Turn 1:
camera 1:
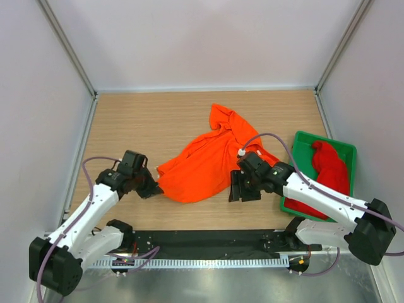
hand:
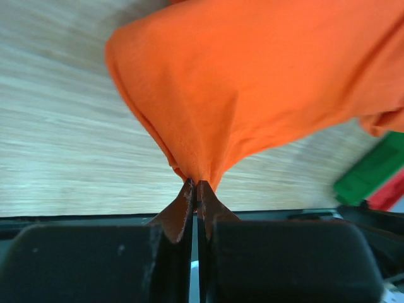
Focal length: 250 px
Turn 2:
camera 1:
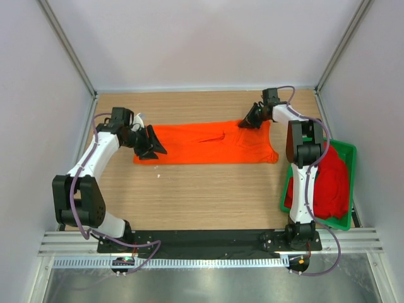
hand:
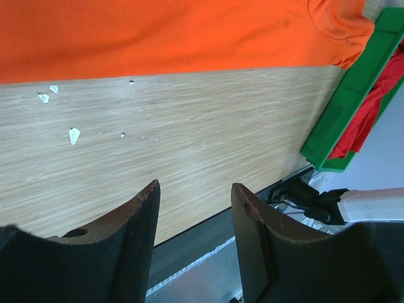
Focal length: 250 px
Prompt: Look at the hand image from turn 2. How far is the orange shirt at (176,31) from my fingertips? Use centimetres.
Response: About 15.4 cm

